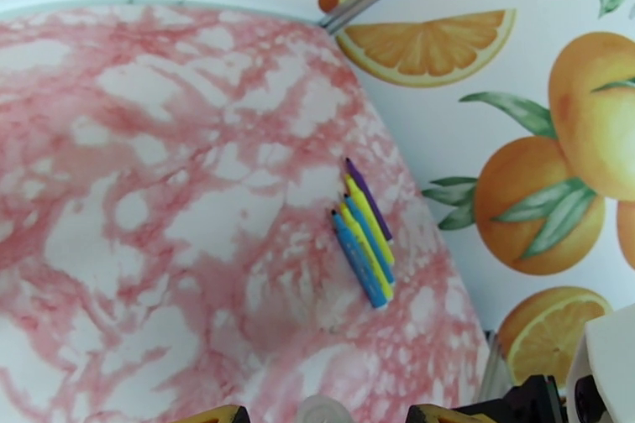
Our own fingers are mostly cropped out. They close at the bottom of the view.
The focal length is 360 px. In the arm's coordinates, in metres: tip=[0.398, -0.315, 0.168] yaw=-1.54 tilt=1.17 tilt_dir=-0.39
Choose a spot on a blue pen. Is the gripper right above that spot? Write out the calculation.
Blue pen: at (353, 252)
Where the gripper would land: (328, 422)
Offset right in the picture ≈ 0.181 m
Offset up in the picture ≈ 0.185 m
Picture right, in the arm's axes = (cos(yaw), sin(yaw)) = (cos(-1.54), sin(-1.54)) = (0.031, -1.000)
Picture up, in the arm's axes = (-sin(yaw), cos(yaw)) = (1.000, 0.031)
Move = offset right · picture right + offset up · picture up = 0.181 · (0.031, -1.000) + 0.185 · (1.000, 0.031) = (0.191, -0.175) m
New position = tip + move = (0.398, -0.315) + (0.191, -0.175) = (0.589, -0.490) m
Length of the move = √(0.191² + (-0.175)²) = 0.259 m
Lined up (within 0.02 m)? 0.259 ≥ 0.02, so no
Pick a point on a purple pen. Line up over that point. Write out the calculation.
Purple pen: at (353, 170)
Where the gripper would land: (328, 422)
Offset right in the picture ≈ 0.181 m
Offset up in the picture ≈ 0.299 m
Picture right, in the arm's axes = (cos(yaw), sin(yaw)) = (cos(-1.54), sin(-1.54)) = (0.031, -1.000)
Picture up, in the arm's axes = (-sin(yaw), cos(yaw)) = (1.000, 0.031)
Move = offset right · picture right + offset up · picture up = 0.181 · (0.031, -1.000) + 0.299 · (1.000, 0.031) = (0.305, -0.172) m
New position = tip + move = (0.398, -0.315) + (0.305, -0.172) = (0.703, -0.487) m
Length of the move = √(0.305² + (-0.172)²) = 0.350 m
Lined up before moving (within 0.02 m)? 0.350 ≥ 0.02, so no
